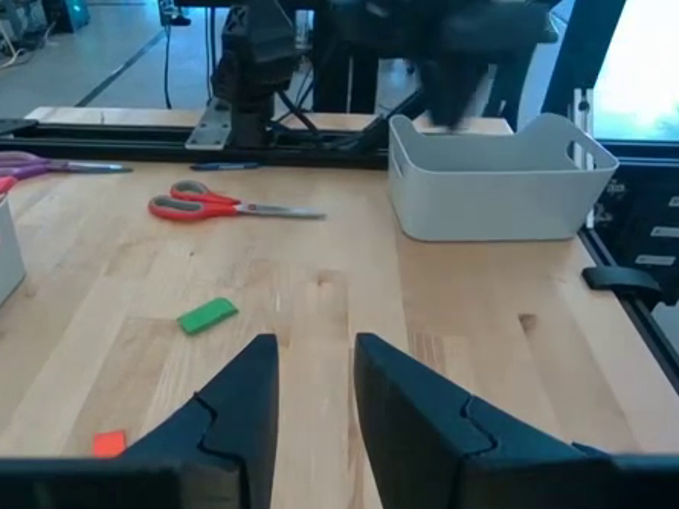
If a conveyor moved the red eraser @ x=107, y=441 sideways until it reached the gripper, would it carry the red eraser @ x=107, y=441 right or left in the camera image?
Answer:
Right.
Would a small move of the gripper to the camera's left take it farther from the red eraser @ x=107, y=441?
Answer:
No.
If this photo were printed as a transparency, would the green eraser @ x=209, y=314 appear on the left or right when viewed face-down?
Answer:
Right.
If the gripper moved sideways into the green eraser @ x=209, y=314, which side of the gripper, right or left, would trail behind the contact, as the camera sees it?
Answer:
Right.
